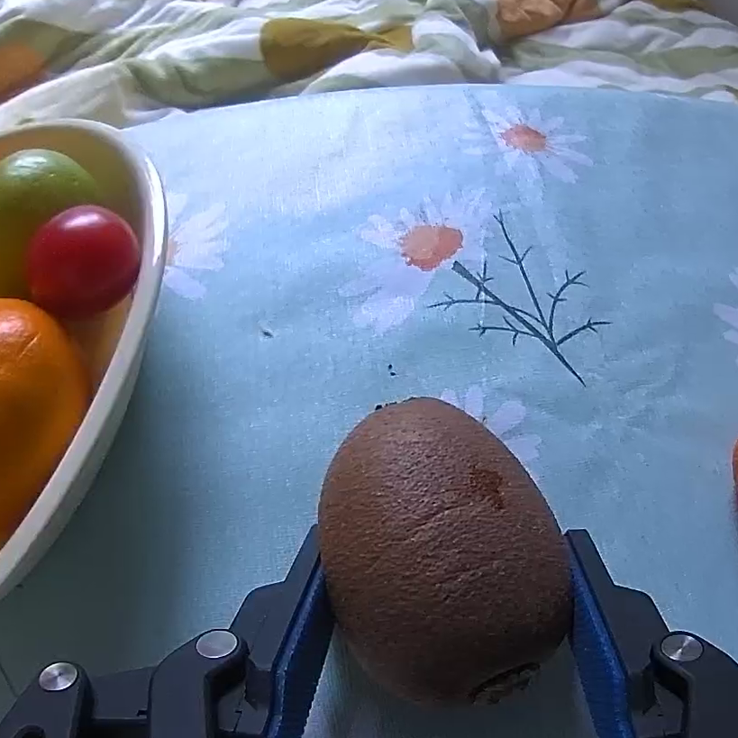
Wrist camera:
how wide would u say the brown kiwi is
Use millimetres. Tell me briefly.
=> About 45mm across.
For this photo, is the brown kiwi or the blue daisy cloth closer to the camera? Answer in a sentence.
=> That's the brown kiwi.
